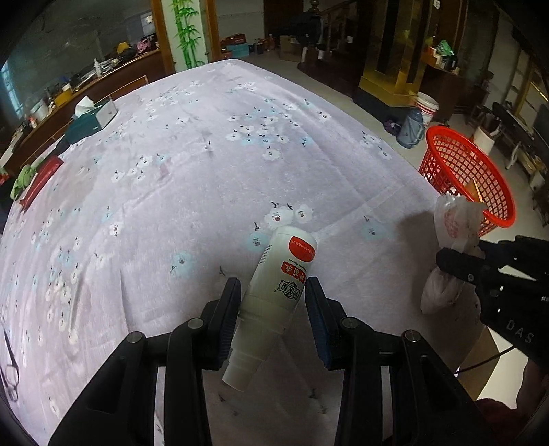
* **the bottle located at <274, 302> range from camera:** 9.9 cm
* **sensor-to-spot at <239, 160> distance:** 23.7 cm
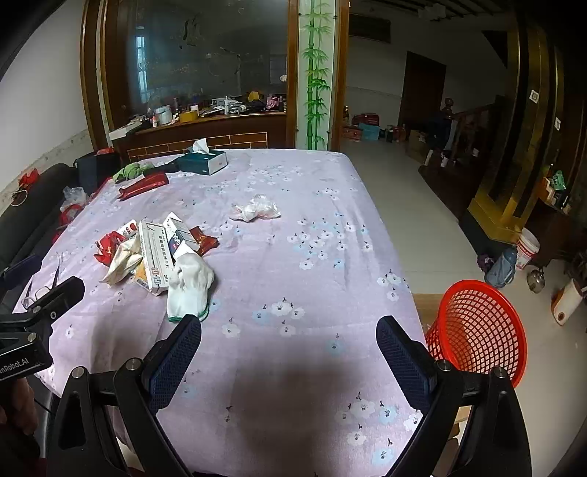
* **the spot at <155, 279> range from camera:** 28.4 cm
* **sensor-to-spot at <343, 249> distance:** 38.8 cm
